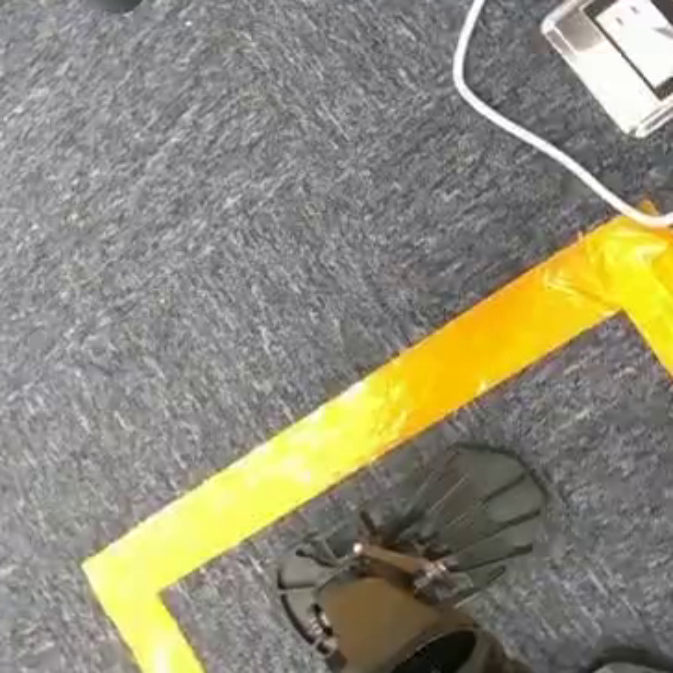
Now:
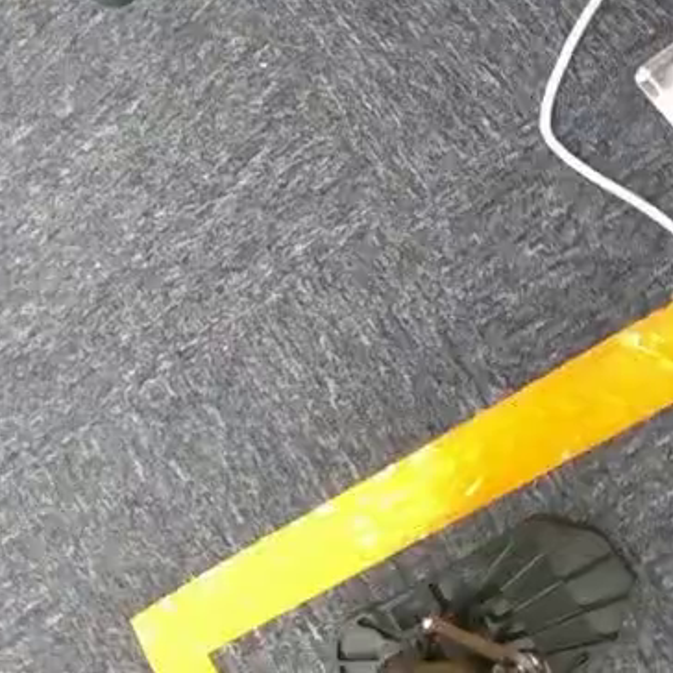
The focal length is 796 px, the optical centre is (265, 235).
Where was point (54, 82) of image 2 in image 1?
out of view
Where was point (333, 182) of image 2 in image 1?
[260, 136]
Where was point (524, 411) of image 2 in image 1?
[444, 347]
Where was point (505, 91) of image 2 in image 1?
[420, 43]
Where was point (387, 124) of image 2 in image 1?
[310, 78]
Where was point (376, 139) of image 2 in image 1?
[299, 93]
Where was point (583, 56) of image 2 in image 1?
[493, 8]
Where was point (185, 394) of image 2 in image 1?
[126, 348]
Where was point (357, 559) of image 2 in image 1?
[295, 495]
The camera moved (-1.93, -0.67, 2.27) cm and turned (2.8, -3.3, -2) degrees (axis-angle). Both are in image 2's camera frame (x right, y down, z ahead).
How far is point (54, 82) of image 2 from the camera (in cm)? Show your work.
Same point in image 1: out of view, so can't triangulate
Estimated depth: about 77.9 cm
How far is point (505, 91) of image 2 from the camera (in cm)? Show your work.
Same point in image 1: (420, 43)
Lens distortion: small
Without the rotation = (420, 43) rotated by (-2.8, 3.3, 2) degrees = (472, 88)
Parallax in x = 472 - 505 = -33 px
Pixels from centre = 472 - 265 = 207 px
Depth = (focal length * move right - pixels from centre * move ahead) / parallax = (796 * (-1.93) - 207 * 2.27) / (-33) = (-1536.28 - 469.89) / (-33) = -2006.17 / (-33) = 60.8 cm
